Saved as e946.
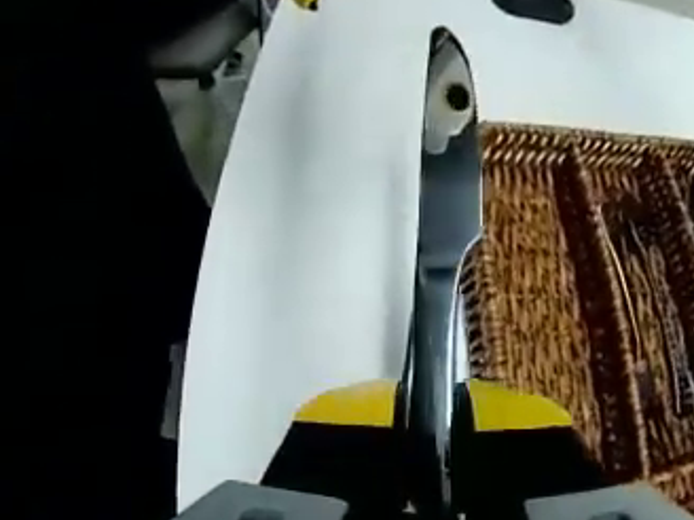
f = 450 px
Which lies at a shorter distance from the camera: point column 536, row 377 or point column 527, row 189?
point column 536, row 377
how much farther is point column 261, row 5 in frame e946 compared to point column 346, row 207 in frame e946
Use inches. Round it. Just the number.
16
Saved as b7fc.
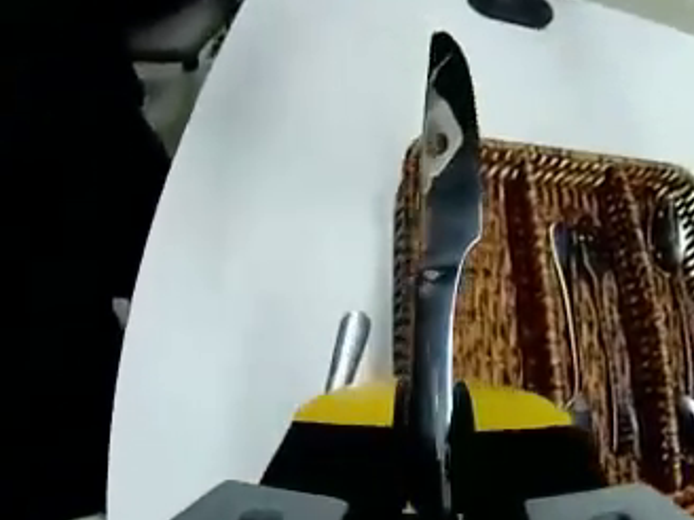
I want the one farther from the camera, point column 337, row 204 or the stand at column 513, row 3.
stand at column 513, row 3
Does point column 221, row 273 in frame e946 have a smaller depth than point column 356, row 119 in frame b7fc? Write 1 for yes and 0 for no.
1
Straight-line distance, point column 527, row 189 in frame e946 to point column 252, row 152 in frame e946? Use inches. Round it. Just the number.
9
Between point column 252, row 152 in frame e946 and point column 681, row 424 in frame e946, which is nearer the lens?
point column 681, row 424 in frame e946
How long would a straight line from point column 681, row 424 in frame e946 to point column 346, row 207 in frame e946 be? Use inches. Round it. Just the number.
12
